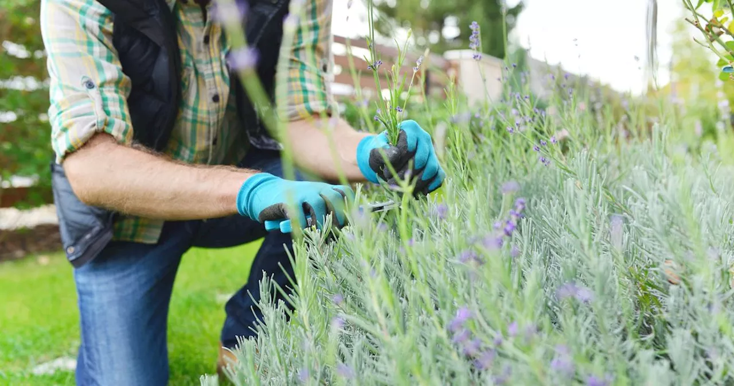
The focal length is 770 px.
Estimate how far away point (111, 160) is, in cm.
135.4
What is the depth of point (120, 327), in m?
1.635
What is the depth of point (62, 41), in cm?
144.1
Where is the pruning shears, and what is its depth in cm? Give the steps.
Position in the image: (288, 228)
Edges: (265, 228), (398, 203)
Apparent span = √((398 - 265)² + (228 - 203)²) = 135 px
Physical span ≈ 19.4 cm
Distance from the camera = focal length × physical span / apparent span = 770 × 19.4 / 135 = 110.7 cm
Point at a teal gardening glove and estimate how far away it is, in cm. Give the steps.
Position in the image: (303, 193)
Edges: (237, 196), (353, 201)
Apparent span = √((353 - 237)² + (201 - 196)²) = 116 px
Physical span ≈ 17.1 cm
Distance from the camera = focal length × physical span / apparent span = 770 × 17.1 / 116 = 113.5 cm
